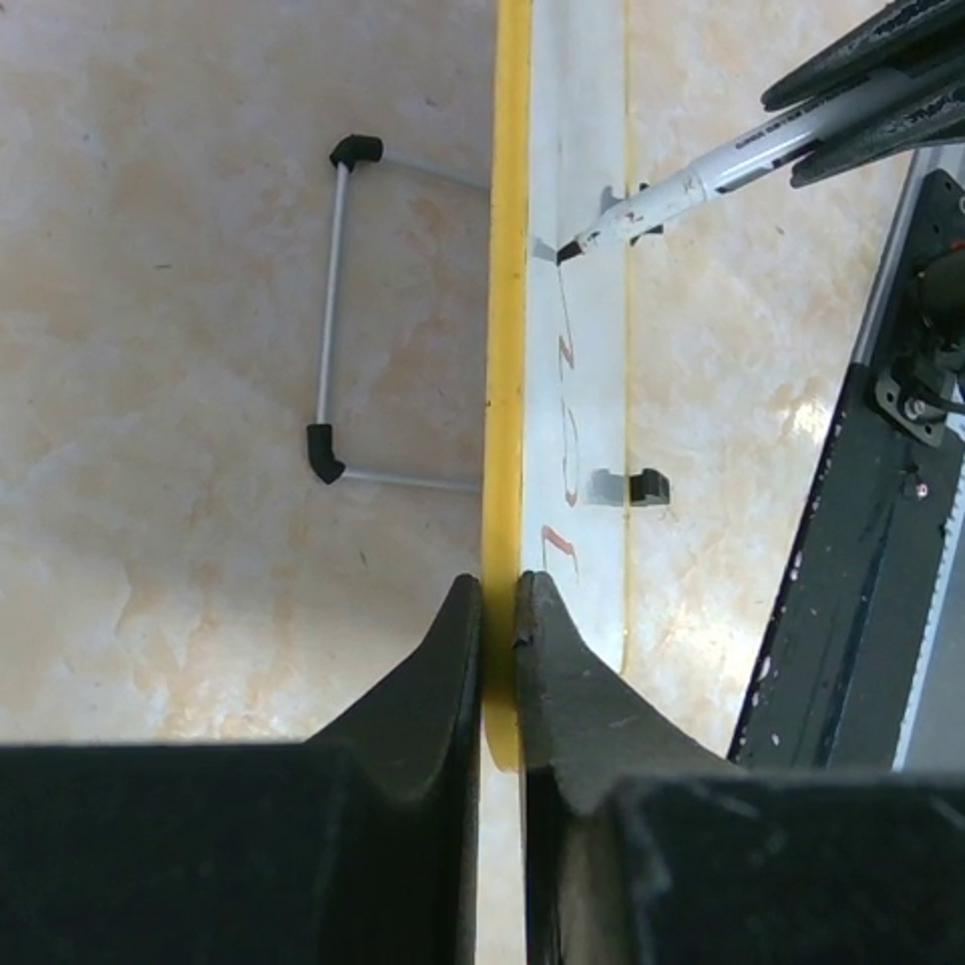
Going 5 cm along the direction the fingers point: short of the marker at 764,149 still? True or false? true
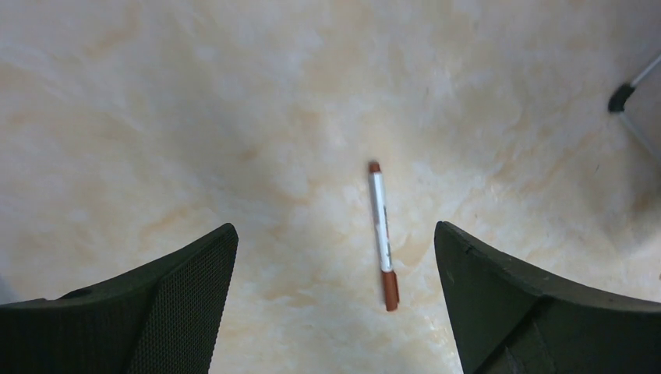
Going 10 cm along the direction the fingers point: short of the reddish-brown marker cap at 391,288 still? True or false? false
